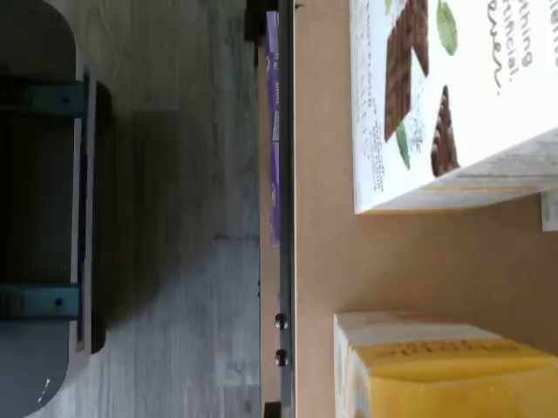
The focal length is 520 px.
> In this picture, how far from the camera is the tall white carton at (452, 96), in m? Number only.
0.129
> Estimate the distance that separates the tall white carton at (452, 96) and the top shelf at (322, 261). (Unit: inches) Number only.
5.4
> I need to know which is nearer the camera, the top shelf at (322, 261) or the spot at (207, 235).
top shelf at (322, 261)
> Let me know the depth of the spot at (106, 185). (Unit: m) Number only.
0.976
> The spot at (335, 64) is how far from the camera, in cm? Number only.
26.5
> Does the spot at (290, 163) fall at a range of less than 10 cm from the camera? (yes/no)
No.
